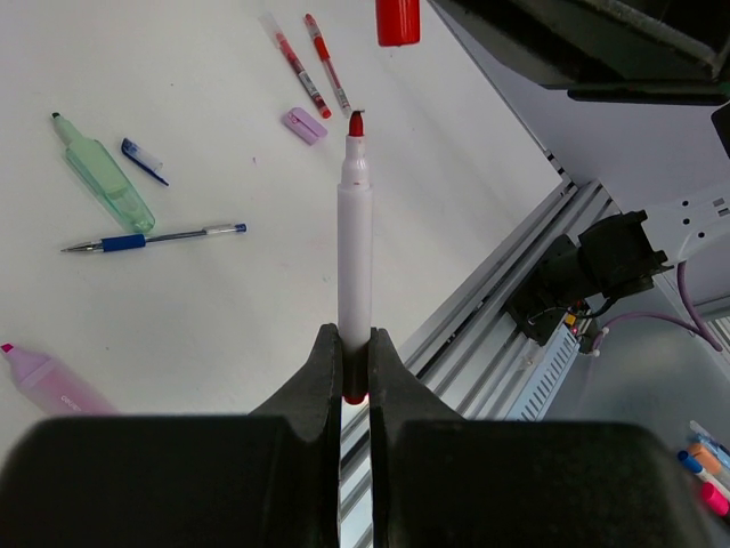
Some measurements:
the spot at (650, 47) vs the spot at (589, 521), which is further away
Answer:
The spot at (650, 47)
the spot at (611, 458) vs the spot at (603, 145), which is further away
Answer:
The spot at (603, 145)
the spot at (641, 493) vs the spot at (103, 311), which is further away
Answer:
The spot at (103, 311)
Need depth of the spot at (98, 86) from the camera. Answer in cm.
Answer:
37.3 centimeters
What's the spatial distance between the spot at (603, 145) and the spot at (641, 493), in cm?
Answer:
85.8 centimeters
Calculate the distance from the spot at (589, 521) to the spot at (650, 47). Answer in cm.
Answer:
10.1 centimeters
